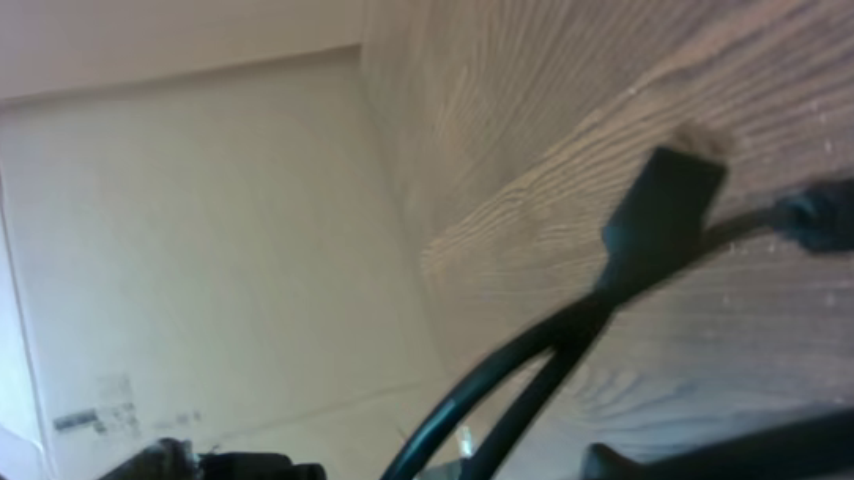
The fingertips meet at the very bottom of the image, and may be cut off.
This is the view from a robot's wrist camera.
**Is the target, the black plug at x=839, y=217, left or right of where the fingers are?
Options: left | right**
right

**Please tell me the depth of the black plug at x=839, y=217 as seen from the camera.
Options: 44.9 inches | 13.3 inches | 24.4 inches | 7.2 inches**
7.2 inches

